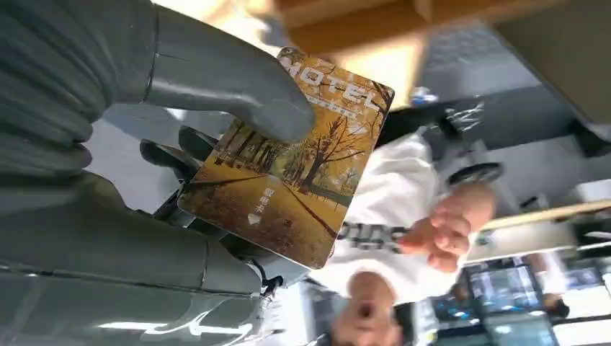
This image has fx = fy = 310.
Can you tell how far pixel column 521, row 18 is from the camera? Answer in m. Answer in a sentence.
Seen from the camera, pixel column 521, row 18 lies at a depth of 0.235 meters.
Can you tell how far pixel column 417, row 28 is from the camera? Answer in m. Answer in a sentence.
Seen from the camera, pixel column 417, row 28 lies at a depth of 0.226 meters.
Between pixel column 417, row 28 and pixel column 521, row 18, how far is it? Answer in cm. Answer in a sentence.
Taking depth into account, pixel column 521, row 18 and pixel column 417, row 28 are 8.4 centimeters apart.
